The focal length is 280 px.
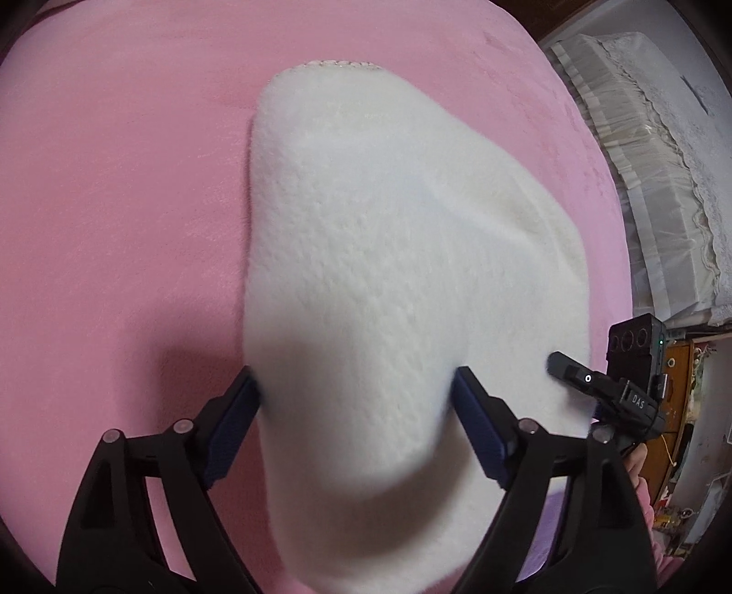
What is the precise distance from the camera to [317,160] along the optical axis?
0.405ft

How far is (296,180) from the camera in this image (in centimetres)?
12.2

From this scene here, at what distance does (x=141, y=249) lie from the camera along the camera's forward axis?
0.130m

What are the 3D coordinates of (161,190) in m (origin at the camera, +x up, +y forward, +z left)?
(0.071, 0.136, 0.129)

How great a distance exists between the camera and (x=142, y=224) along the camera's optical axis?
0.131 meters

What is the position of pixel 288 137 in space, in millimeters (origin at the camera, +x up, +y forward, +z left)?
(86, 128, 39)

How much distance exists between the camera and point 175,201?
139 mm

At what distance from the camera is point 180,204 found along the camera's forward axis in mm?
141

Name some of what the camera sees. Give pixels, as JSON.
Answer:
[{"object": "thick white fleecy garment", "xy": [389, 229]}, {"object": "pink bed cover", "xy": [115, 183]}]

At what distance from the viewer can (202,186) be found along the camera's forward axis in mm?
146

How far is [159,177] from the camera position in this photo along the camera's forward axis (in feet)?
0.446
